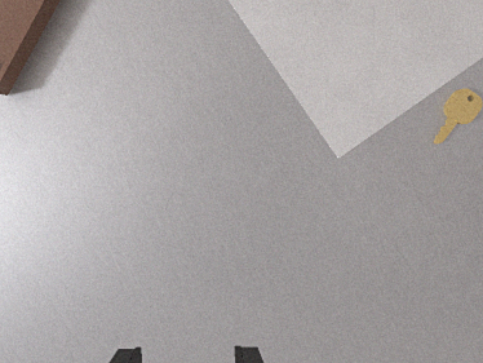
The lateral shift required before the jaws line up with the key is 168 millimeters right.
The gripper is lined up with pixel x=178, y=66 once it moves 15 millimeters left and 122 millimeters up.
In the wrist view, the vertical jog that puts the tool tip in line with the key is 92 millimeters up.
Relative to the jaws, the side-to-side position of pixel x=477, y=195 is 188 millimeters right.
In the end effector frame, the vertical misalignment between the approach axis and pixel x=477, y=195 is 36 millimeters up.
